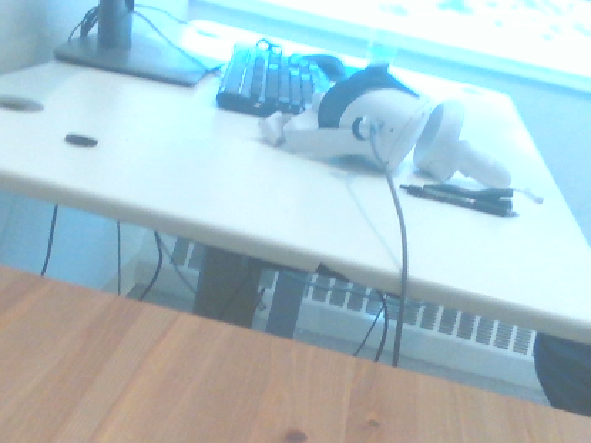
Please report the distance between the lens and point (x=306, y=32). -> About 7.7 feet.
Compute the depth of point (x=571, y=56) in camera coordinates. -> About 7.5 feet.
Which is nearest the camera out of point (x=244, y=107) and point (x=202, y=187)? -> Point (x=202, y=187).
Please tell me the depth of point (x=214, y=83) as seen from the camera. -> About 4.8 feet.
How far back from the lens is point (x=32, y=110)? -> About 3.4 feet.
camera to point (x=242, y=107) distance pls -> About 4.2 feet.
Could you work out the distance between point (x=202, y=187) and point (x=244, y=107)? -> About 1.3 feet.
